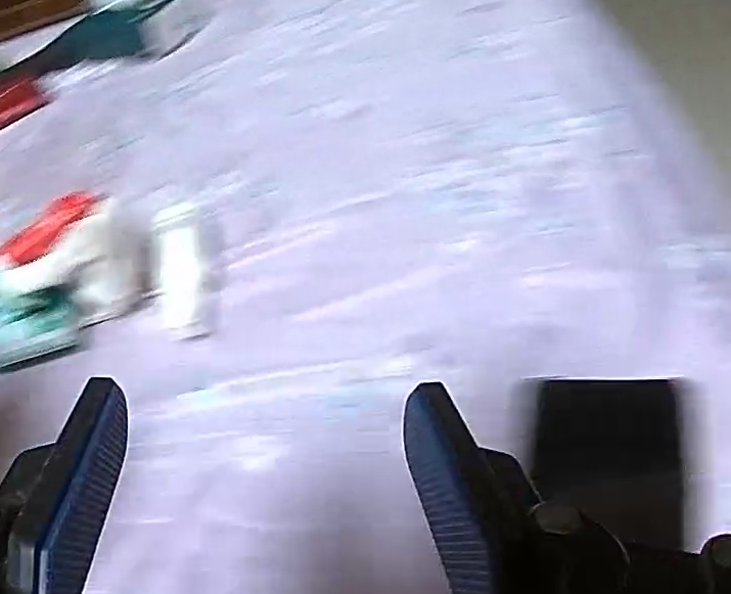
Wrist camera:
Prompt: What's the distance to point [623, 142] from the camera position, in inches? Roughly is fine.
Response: 15

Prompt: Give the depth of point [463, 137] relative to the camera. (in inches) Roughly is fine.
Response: 16

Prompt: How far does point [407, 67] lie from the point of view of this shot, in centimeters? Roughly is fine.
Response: 50

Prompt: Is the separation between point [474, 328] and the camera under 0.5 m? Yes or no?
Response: yes

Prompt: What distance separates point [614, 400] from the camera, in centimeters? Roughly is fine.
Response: 25

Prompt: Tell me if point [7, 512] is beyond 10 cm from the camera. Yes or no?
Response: no

